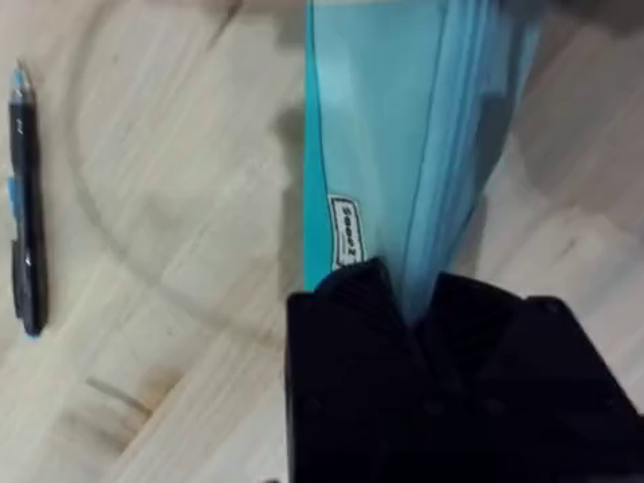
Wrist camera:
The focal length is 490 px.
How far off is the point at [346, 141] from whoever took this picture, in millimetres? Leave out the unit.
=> 192
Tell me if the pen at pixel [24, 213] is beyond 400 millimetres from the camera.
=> No.
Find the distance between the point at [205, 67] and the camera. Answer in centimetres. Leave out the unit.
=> 23.7
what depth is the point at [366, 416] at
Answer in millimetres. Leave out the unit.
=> 122
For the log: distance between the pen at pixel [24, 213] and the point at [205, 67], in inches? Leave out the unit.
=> 4.8
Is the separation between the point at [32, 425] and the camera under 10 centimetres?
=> No.
